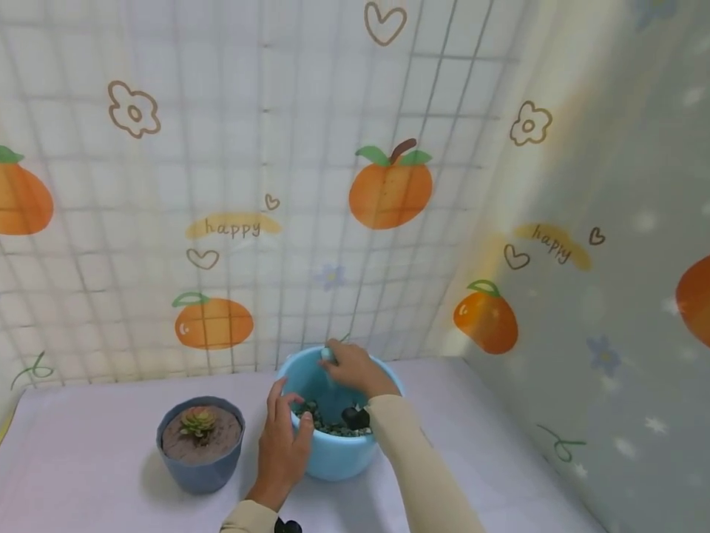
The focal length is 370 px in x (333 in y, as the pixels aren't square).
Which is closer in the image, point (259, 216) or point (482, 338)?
point (259, 216)

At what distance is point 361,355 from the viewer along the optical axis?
24.29 inches

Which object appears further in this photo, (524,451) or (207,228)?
(524,451)

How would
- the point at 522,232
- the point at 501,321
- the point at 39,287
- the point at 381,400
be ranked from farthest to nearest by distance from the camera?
the point at 501,321 → the point at 522,232 → the point at 39,287 → the point at 381,400

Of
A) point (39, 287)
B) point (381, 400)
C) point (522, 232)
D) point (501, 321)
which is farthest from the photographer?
point (501, 321)

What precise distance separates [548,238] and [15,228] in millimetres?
890

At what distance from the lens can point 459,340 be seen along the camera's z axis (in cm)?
96.2

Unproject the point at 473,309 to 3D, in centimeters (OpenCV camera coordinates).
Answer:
(26.3, 10.9, 87.7)

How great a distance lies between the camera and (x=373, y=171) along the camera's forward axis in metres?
0.601

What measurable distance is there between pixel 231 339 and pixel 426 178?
1.727 ft

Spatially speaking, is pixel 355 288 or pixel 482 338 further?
pixel 482 338

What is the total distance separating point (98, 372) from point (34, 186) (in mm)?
469

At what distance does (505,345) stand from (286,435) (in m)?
0.521

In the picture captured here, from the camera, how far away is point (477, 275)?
83.2 centimetres

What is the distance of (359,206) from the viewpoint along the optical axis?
631 mm

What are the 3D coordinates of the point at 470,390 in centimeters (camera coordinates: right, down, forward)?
(26.0, 31.4, 88.9)

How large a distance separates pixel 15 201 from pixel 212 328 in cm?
40.9

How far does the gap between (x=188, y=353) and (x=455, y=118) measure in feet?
2.325

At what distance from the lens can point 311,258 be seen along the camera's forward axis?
67.4 cm

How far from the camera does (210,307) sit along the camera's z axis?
27.10 inches

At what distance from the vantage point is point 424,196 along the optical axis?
66.7 cm

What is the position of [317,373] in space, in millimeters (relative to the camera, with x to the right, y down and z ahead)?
(-72, 226, 694)

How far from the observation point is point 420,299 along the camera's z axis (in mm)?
833
